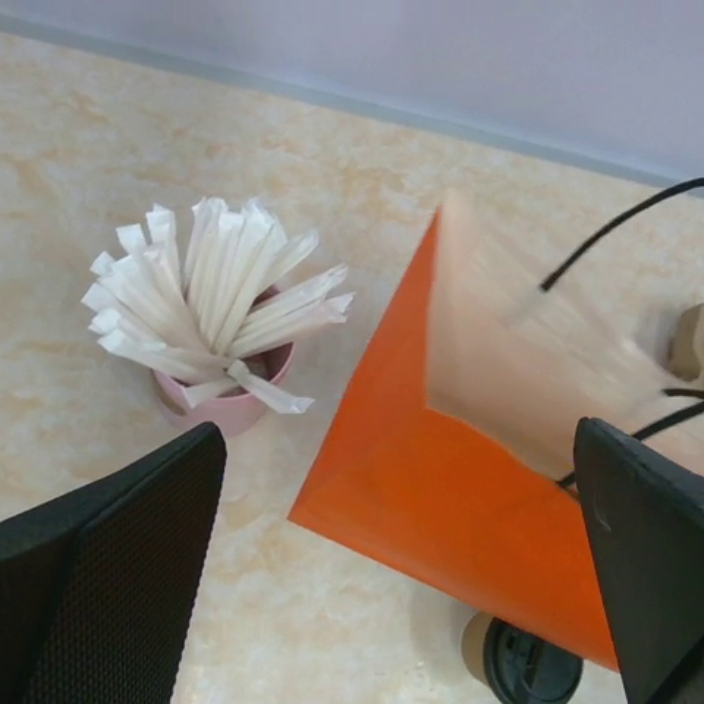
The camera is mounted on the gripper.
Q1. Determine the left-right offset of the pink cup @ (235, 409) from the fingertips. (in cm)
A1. That's 12 cm to the left.

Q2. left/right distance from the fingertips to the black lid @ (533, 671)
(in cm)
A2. Maybe 11 cm to the right.

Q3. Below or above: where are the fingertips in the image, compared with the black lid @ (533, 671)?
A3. The fingertips appear above the black lid @ (533, 671) in the image.

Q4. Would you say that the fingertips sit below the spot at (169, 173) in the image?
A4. Yes.

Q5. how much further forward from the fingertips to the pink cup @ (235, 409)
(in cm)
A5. Still 20 cm.

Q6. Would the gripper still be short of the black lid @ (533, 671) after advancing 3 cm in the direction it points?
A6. yes

